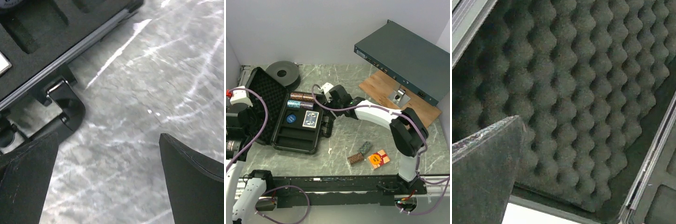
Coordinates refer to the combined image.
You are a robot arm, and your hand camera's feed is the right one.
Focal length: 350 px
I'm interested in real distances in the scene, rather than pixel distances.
| distance the spot at [547, 48] to the spot at [622, 200] | 0.159 meters |
| measured depth of the spot at [523, 111] | 0.252 meters |
| the spot at [622, 200] camera range | 0.322 meters |
| the spot at [652, 98] depth value | 0.337 meters |
| closest between the spot at [481, 185] and the spot at [591, 132] | the spot at [481, 185] |
| camera depth of the spot at [547, 48] | 0.250 meters |
| camera range to the spot at [507, 14] | 0.222 meters |
